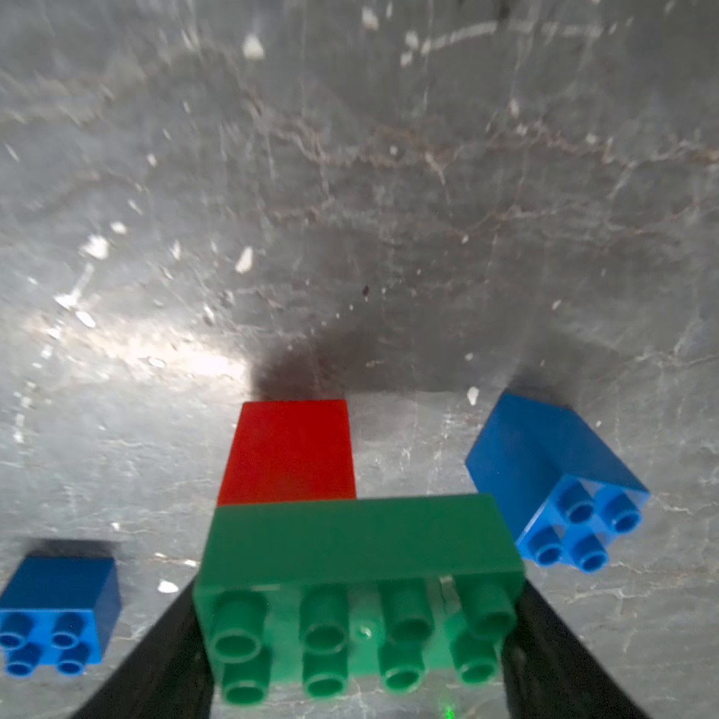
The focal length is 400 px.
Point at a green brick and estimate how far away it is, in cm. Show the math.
Pixel: (359, 588)
Endpoints: (195, 607), (520, 591)
Apparent span = sqrt((520 - 195)^2 + (607 - 591)^2) = 325 px
True span ≈ 6.2 cm
Depth = focal length * true span / apparent span = 400 * 6.2 / 325 = 7.6 cm
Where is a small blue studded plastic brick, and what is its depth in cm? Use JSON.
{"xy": [571, 495], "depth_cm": 11.1}
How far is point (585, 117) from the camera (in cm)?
10.5
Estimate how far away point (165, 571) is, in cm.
16.2
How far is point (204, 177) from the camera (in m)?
0.101
